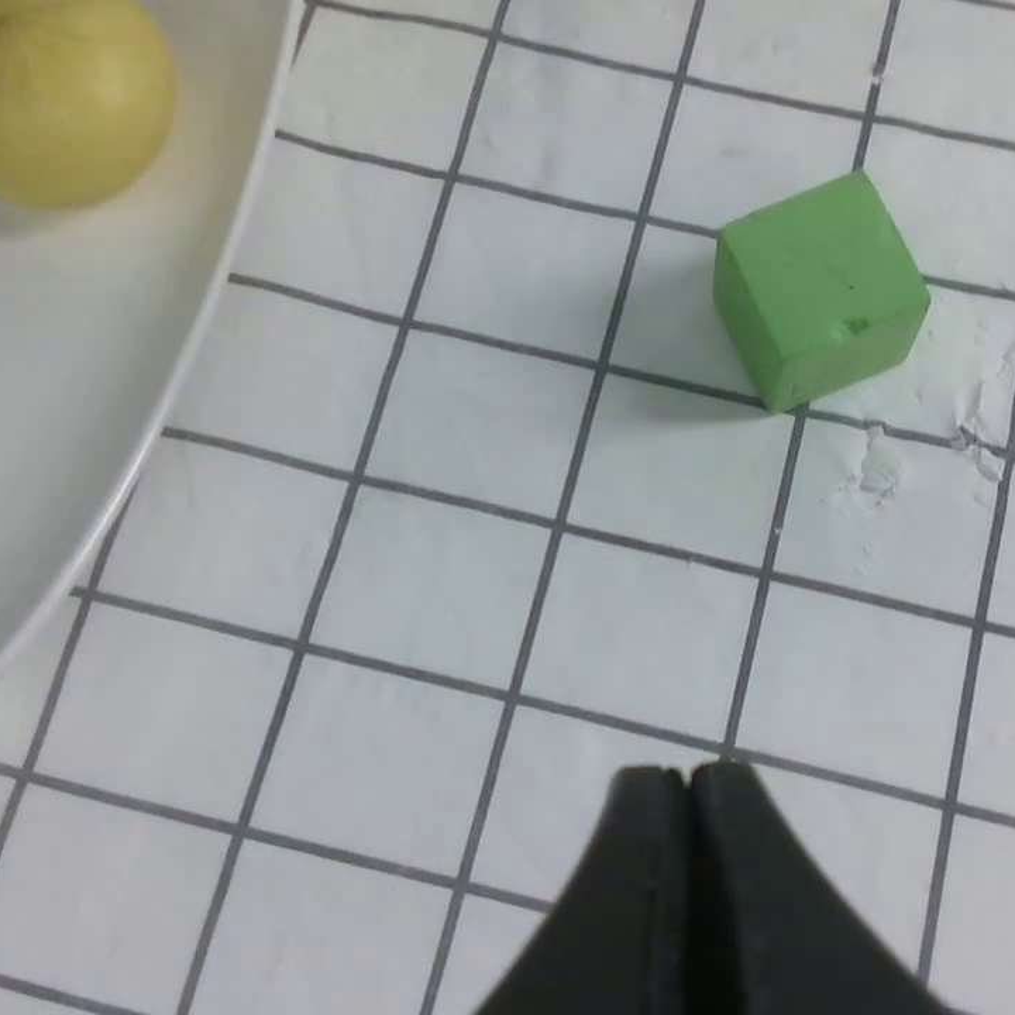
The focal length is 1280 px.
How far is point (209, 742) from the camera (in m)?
0.286
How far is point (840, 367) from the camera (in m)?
0.286
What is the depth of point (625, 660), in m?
0.288
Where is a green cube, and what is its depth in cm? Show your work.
Pixel: (818, 277)
Edge pixels: (775, 204), (862, 378)
Apparent size = sqrt((862 - 775)^2 + (378 - 204)^2) = 195 px
Real size ≈ 4.4 cm
Depth = focal length * real size / apparent size = 1280 * 4.4 / 195 = 28.9 cm
